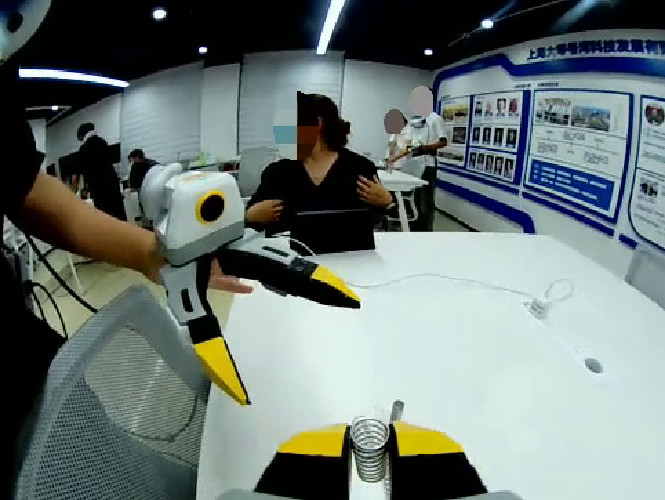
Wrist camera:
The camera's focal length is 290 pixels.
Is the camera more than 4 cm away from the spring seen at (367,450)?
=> Yes
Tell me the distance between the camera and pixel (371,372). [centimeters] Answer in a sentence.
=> The depth is 36.4 cm.
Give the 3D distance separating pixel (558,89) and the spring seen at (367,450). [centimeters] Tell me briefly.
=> Approximately 303.7 cm.
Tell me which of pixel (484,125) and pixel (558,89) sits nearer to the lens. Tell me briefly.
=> Pixel (558,89), it seems.
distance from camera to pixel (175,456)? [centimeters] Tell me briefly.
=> Close to 24.9 cm.
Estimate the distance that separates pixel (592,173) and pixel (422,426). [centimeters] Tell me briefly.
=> Close to 247.5 cm.
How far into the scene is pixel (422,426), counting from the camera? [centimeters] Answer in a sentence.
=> I'd say 27.4 cm.
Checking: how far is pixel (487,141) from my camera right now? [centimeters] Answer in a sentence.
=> The camera is 300.4 cm from pixel (487,141).
